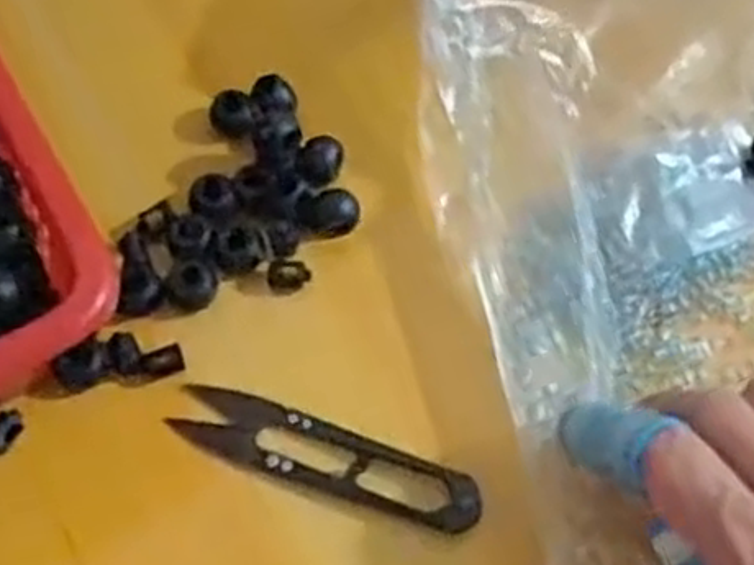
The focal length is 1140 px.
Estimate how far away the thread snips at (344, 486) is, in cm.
36.2
